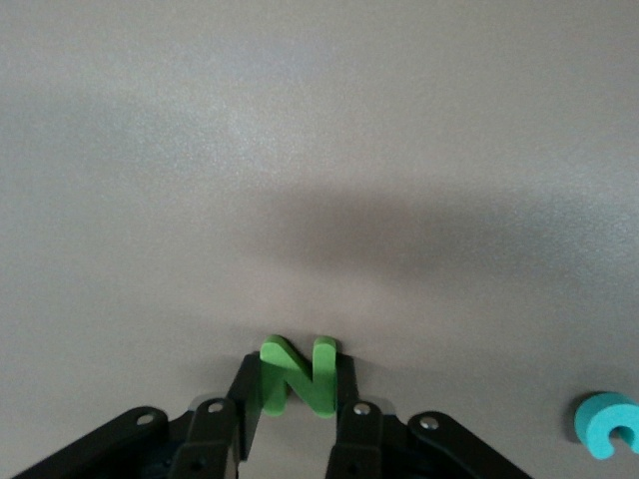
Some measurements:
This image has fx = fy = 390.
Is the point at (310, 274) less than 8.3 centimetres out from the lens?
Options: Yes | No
No
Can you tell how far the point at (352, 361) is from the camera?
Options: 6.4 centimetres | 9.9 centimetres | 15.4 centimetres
15.4 centimetres
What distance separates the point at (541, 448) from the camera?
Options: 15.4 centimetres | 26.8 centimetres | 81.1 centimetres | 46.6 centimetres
15.4 centimetres
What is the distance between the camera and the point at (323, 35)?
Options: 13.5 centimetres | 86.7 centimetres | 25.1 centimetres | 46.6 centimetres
13.5 centimetres
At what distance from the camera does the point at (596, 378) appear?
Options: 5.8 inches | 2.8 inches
5.8 inches
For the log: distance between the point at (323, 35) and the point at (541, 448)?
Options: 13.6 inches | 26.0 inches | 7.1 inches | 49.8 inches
7.1 inches
